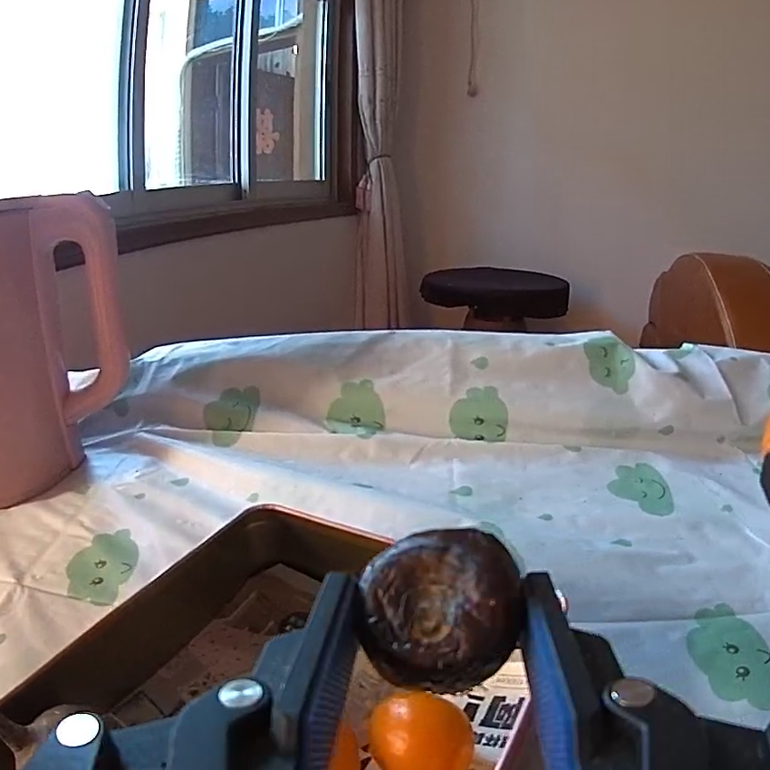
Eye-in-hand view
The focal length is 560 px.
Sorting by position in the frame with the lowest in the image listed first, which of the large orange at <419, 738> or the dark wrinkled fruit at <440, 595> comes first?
the large orange

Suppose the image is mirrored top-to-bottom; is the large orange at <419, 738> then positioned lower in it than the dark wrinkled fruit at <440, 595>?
no

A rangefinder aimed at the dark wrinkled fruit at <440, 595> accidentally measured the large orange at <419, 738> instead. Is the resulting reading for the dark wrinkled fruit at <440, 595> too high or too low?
too high

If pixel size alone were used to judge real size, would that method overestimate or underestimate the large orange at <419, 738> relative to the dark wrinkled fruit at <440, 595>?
underestimate

